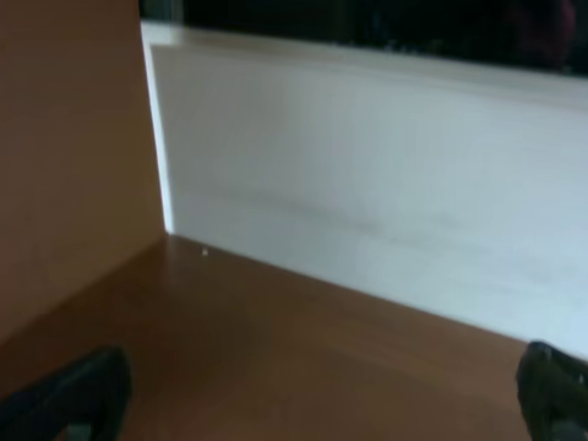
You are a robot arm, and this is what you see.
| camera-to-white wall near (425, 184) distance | 0.574 m |
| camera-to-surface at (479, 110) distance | 0.501 m |
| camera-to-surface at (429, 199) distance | 0.581 m |
